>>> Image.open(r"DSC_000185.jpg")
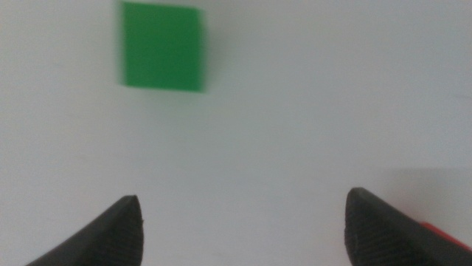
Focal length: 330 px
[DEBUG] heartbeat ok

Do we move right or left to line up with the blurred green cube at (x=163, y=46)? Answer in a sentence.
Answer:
With respect to the fingers, the blurred green cube at (x=163, y=46) is located on the left.
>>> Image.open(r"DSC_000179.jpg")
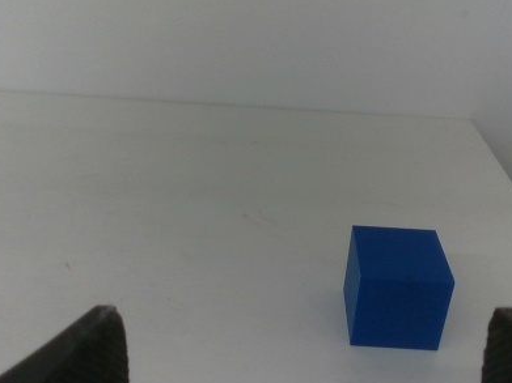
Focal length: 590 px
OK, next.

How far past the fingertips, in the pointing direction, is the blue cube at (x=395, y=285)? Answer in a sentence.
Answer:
In the gripper's forward direction, the gap from the tips to the blue cube at (x=395, y=285) measures 17.9 centimetres.
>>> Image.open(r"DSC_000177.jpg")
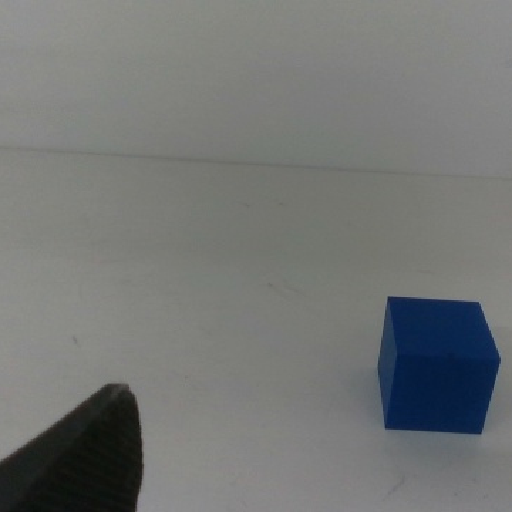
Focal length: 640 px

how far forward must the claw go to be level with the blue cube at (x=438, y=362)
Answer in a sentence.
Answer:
The fingertips would come level with the blue cube at (x=438, y=362) after a forward move of 17.7 centimetres.
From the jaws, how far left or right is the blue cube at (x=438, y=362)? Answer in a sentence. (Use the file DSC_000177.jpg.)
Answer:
With respect to the gripper tips, the lateral displacement of the blue cube at (x=438, y=362) is 5.8 centimetres to the right.
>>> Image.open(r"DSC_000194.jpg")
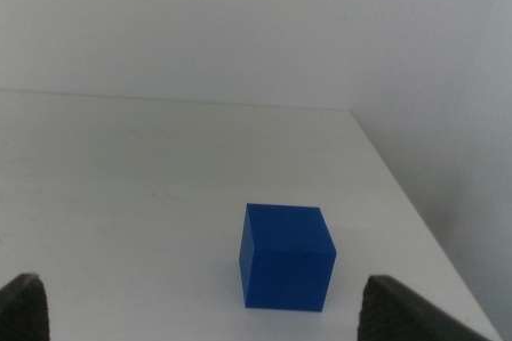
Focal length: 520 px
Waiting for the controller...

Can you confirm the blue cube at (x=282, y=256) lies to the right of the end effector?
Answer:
yep
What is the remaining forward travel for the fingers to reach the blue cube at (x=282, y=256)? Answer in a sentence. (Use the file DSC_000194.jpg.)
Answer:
Ignoring sideways offset, the blue cube at (x=282, y=256) is ahead of the fingertips along the gripper's axis by 17.9 centimetres.
